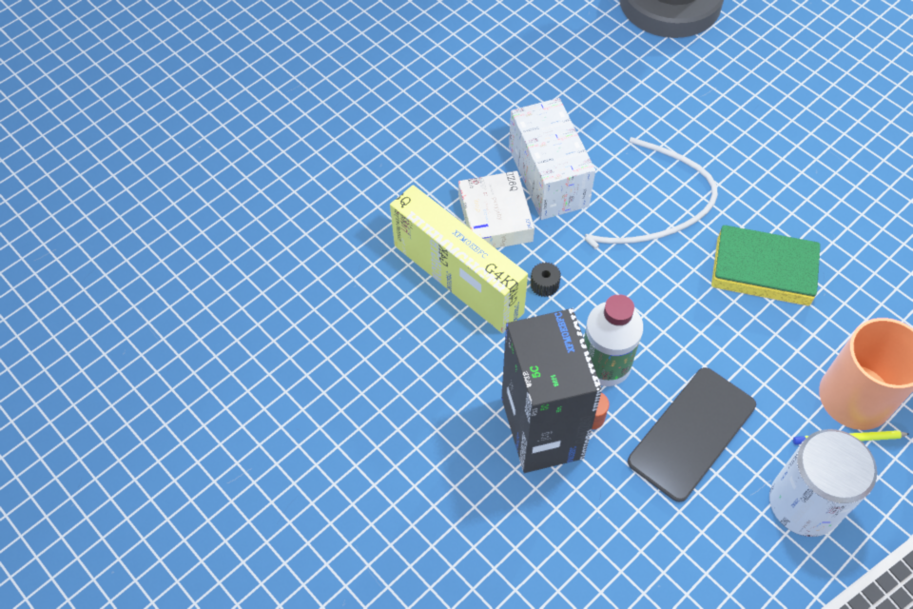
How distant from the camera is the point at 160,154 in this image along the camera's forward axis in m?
1.274

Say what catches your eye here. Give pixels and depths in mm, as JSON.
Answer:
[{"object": "box", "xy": [458, 258], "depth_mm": 1085}]

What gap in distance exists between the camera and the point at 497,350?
1.124 metres

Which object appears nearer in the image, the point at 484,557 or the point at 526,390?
the point at 526,390

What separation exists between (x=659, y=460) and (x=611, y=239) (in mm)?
283

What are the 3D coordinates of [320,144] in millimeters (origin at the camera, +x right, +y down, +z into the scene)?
(-176, -207, 1280)

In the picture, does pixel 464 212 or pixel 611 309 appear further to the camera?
pixel 464 212

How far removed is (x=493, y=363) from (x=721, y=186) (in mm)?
379

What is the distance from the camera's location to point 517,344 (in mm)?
934

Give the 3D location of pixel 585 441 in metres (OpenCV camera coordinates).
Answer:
(0.131, 0.139, 1.011)

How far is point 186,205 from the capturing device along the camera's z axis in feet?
4.045

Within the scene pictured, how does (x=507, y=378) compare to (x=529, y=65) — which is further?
(x=529, y=65)

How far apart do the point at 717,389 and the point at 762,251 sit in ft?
0.600

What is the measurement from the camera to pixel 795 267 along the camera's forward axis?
1.143 m

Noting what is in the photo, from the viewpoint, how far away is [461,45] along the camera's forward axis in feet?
4.479

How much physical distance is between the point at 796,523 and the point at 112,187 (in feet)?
2.928

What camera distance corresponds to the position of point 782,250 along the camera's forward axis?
115.5 cm

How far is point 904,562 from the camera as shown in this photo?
0.982 m
